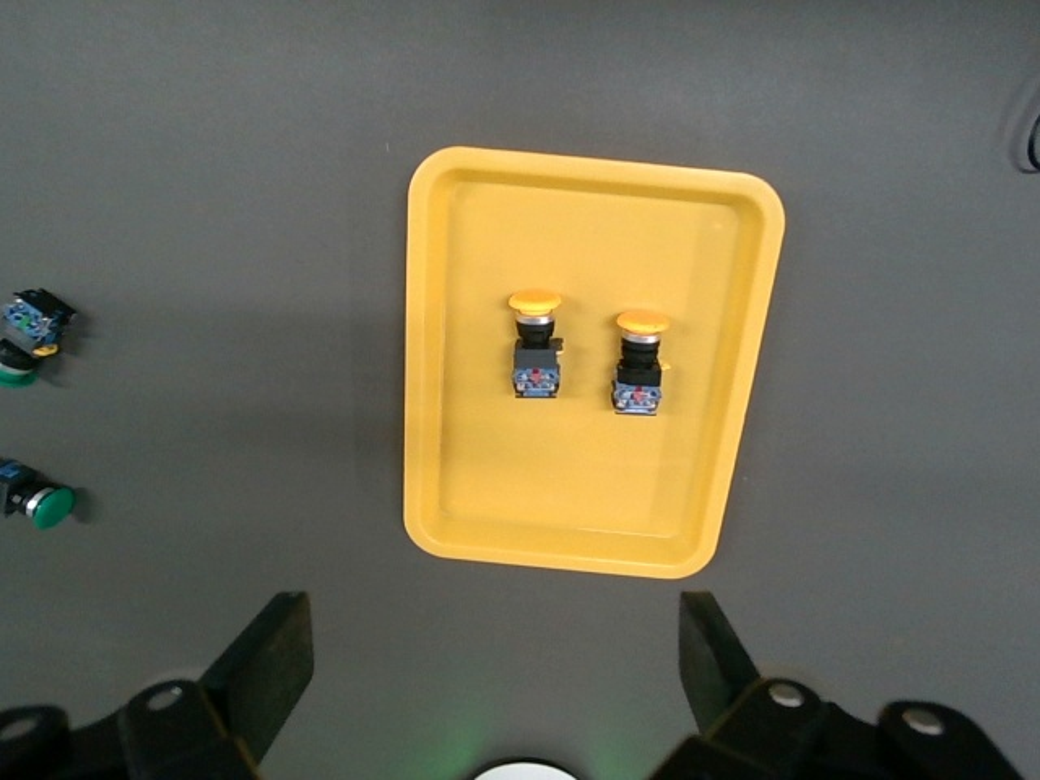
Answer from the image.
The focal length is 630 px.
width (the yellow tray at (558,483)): 26.3 cm.
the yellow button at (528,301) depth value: 46.1 cm.
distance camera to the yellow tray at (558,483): 54.6 cm.
